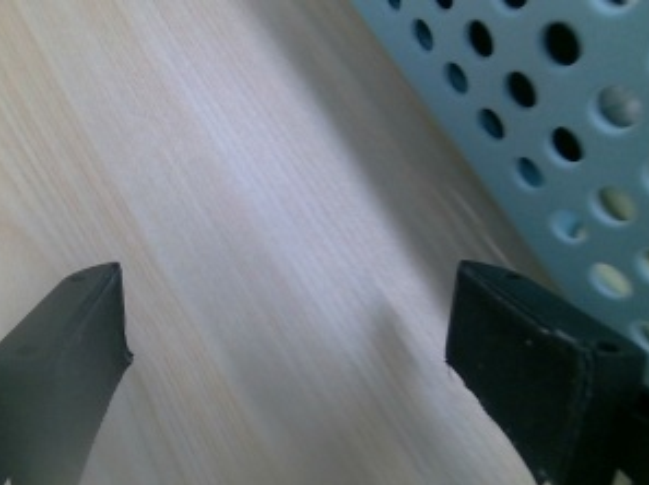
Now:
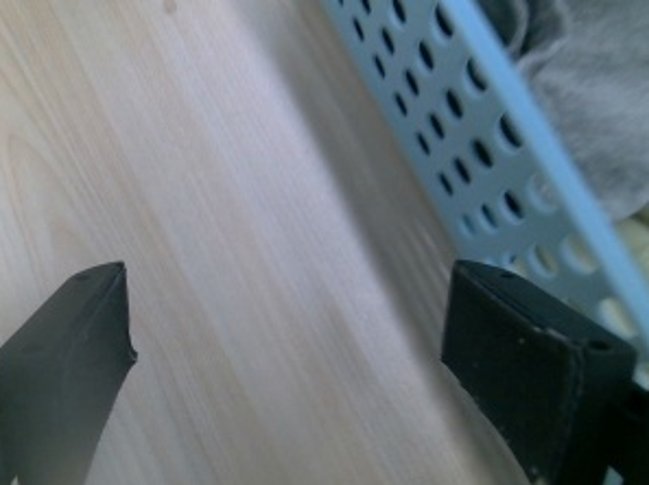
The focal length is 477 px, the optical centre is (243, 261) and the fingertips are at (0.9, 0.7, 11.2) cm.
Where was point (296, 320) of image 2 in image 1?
[306, 315]
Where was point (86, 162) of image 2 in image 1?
[36, 143]
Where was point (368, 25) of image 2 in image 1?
out of view
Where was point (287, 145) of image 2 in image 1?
[284, 108]
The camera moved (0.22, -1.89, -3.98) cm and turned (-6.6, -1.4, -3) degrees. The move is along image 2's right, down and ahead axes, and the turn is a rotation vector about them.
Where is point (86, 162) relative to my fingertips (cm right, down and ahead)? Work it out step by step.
Match in image 1: (36, 143)
Lens distortion: small
With the camera's turn undone = (36, 143) rotated by (6.6, 1.4, 3) degrees = (50, 73)
Disparity in y = 73 - 162 = -89 px
Pixels from centre = 73 - 261 = -188 px
Depth = (focal length * move down - pixels from centre * move ahead) / disparity = (477 * (-1.89) - (-188) * (-3.98)) / (-89) = (-901.53 - 748.24) / (-89) = -1649.77 / (-89) = 18.5 cm
Right of the camera = (x - centre x) * depth / focal length = (86 - 243) * 18.5 / 477 = -6.1 cm
Down from the camera = (y - centre y) * depth / focal length = (162 - 261) * 18.5 / 477 = -3.8 cm
From the fingertips = (right, down, depth) - fingertips = (-6.1, -3.8, 18.5) - (0.9, 0.7, 11.2) = (-7.0, -4.5, 7.3) cm
Would the fingertips close on that exact spot? no
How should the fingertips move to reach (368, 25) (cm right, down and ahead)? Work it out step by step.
Match in image 1: out of view, so can't triangulate
Depth: about 14.7 cm
Right of the camera = (x - centre x) * depth / focal length = (368 - 243) * 14.7 / 477 = 3.9 cm
Down from the camera = (y - centre y) * depth / focal length = (25 - 261) * 14.7 / 477 = -7.3 cm
From the fingertips = (right, down, depth) - fingertips = (3.9, -7.3, 14.7) - (0.9, 0.7, 11.2) = (3.0, -8.0, 3.5) cm
Would the fingertips close on that exact spot? no
